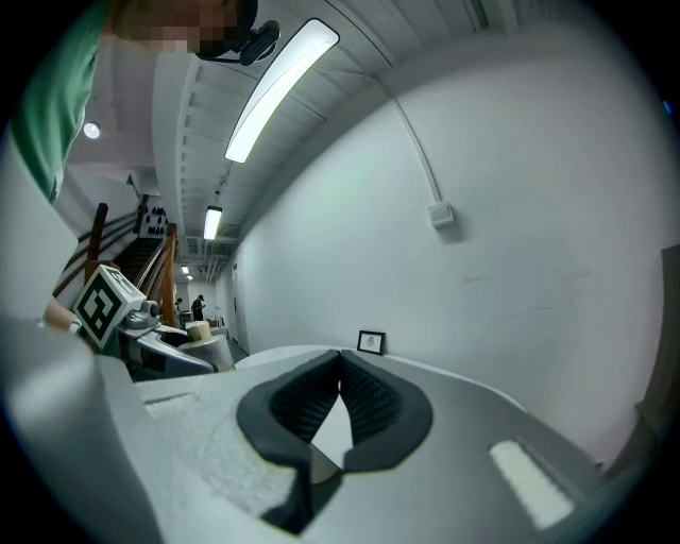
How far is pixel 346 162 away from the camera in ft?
3.081

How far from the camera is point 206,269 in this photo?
4.389m

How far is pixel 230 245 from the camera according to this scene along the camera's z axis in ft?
10.910

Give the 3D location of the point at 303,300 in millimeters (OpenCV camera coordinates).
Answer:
(-300, 233, 1225)

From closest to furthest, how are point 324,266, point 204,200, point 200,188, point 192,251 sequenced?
point 324,266 < point 200,188 < point 204,200 < point 192,251

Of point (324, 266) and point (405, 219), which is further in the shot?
point (324, 266)

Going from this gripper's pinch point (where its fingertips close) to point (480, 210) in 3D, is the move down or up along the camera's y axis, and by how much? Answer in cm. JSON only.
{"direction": "up", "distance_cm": 27.7}

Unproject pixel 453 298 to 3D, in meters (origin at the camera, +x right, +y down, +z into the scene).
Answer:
(0.432, 0.107, 0.544)

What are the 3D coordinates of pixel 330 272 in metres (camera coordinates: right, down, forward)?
(-0.068, 0.014, 1.014)

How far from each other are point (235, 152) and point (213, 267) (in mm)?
4607

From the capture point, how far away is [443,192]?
0.566 meters

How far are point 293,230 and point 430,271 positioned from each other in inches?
44.59

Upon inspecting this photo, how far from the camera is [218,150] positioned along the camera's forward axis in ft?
3.805

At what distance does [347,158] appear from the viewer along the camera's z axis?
93.3 centimetres

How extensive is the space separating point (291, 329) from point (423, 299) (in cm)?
114.9

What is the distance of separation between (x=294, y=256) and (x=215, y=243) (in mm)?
2936

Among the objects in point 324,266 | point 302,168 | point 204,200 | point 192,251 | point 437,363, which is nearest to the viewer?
point 437,363

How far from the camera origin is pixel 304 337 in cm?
121.2

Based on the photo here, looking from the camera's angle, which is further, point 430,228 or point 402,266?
point 402,266

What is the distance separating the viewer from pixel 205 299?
5075 millimetres

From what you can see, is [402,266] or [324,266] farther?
[324,266]

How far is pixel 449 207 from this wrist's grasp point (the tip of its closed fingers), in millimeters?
655

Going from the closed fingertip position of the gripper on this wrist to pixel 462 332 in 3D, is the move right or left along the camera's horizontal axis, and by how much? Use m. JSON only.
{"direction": "right", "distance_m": 0.471}

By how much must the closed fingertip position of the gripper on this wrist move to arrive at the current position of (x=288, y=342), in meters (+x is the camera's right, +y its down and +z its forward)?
(-0.496, 0.631, 1.295)

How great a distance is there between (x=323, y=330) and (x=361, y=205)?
83.7 cm

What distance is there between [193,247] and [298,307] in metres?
3.422

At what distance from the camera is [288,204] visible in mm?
1442
